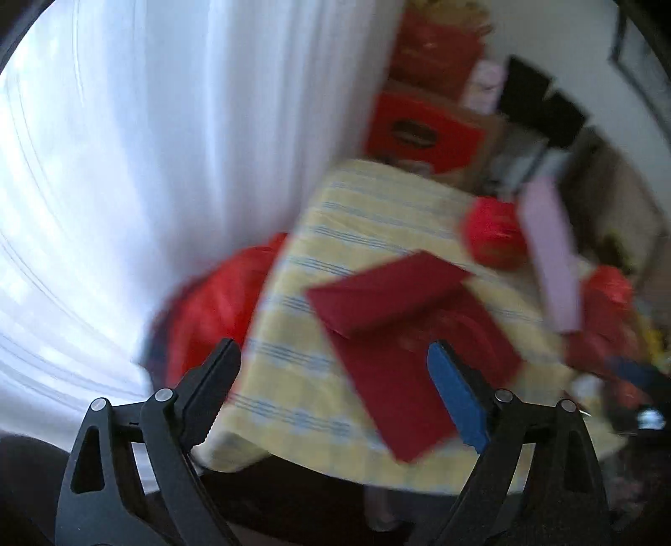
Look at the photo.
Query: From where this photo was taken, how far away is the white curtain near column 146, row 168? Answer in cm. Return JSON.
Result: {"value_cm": 21.1}
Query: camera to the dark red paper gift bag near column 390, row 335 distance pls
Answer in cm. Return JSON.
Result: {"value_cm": 20.1}
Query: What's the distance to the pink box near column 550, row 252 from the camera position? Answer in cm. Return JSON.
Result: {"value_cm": 20.7}
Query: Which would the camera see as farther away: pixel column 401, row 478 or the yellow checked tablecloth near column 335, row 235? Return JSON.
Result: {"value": "yellow checked tablecloth near column 335, row 235"}
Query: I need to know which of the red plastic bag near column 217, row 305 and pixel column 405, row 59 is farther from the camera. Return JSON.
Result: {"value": "pixel column 405, row 59"}
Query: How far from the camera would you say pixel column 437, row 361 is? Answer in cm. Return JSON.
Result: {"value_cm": 9.6}
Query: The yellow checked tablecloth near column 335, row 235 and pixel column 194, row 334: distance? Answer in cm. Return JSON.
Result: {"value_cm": 22.1}
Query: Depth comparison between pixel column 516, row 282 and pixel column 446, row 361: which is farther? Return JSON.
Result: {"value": "pixel column 516, row 282"}
